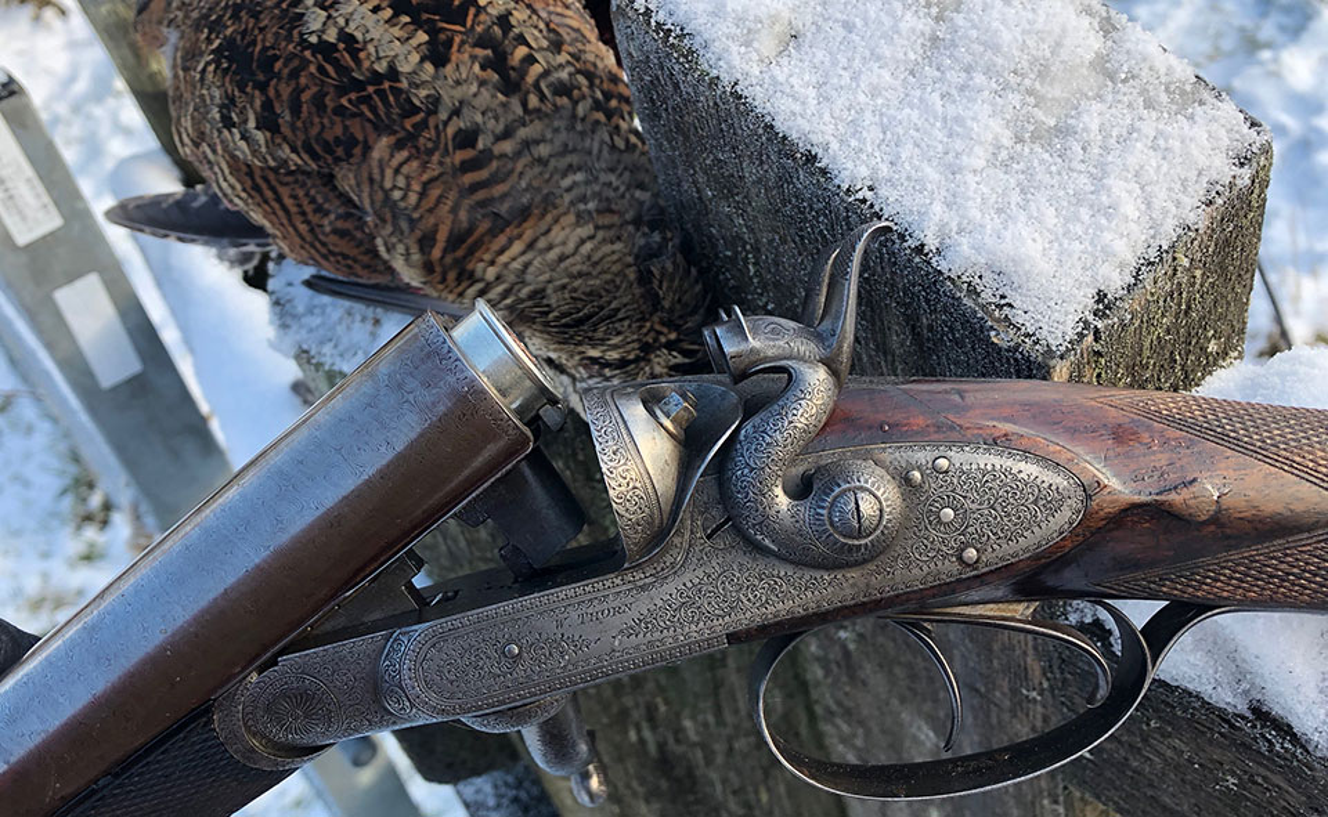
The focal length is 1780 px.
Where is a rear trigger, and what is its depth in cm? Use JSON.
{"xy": [1025, 626], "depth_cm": 33.1}
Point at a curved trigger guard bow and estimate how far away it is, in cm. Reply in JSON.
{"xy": [988, 759], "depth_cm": 35.6}
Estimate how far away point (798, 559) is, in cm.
30.9
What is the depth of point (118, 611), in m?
0.32
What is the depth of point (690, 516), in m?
0.31
